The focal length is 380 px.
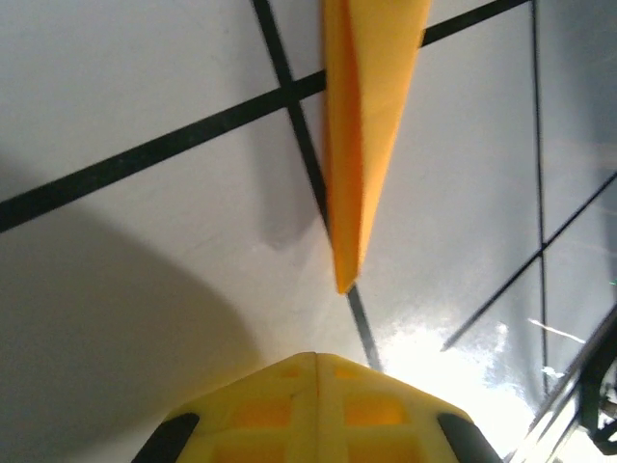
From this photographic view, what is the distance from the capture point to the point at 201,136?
2.78 inches

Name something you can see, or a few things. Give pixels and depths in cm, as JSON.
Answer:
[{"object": "plane", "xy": [362, 125], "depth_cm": 8.8}]

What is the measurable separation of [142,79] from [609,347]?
0.306 m

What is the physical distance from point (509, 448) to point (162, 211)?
0.214 m

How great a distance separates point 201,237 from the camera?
0.075 metres

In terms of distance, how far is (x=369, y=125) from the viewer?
89mm

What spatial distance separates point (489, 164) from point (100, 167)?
11.6 cm

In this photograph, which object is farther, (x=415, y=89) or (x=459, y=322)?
(x=459, y=322)

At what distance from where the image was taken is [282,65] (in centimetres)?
7.7

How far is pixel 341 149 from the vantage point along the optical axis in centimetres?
8.7

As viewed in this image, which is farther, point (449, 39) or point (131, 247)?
point (449, 39)

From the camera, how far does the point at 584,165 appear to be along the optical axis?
0.174 meters

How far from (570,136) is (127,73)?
171 mm

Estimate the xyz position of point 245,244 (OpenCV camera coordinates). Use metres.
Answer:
(-0.013, 0.002, 0.081)

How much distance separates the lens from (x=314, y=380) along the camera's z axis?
0.076 metres

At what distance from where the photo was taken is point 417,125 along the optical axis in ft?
0.340

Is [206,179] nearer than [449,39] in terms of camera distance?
Yes

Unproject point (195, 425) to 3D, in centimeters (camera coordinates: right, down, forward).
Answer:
(-1.8, 3.1, 6.1)
